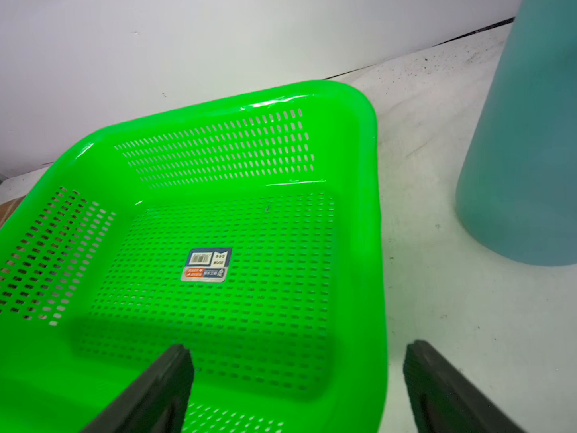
- Let me know the depth of point (145, 376).
- 8.1 cm.
- Determine whether point (153, 249) is positioned at a distance of less than 20 cm from the camera. Yes or no?
- No.
- What's the camera's distance to point (141, 359)?
- 26.5 cm.
- Point (558, 222) or point (191, 269), which one's closer?
- Point (558, 222).
- What depth would a depth sensor at the camera report for point (365, 16)?
- 34.4 cm.
- please estimate depth for point (129, 296)
- 31.0 cm.
- Between point (141, 359) and point (153, 249), what's the distance?
- 11.7 cm.
